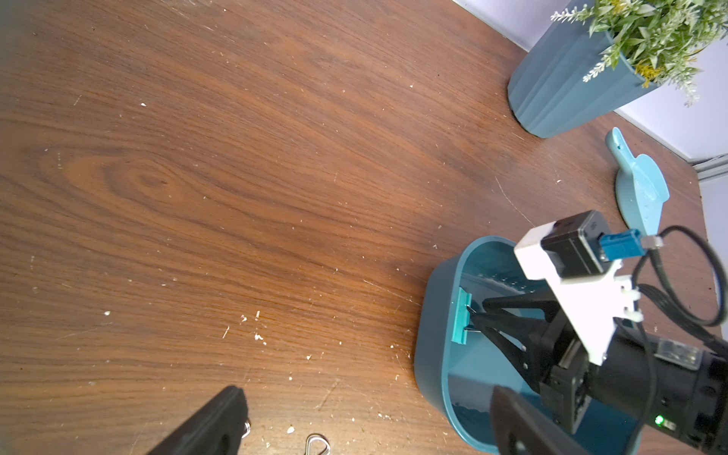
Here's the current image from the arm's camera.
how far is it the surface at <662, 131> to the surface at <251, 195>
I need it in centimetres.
79.6 centimetres
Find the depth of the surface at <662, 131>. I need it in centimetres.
52.8 centimetres
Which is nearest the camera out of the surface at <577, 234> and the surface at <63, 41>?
the surface at <577, 234>
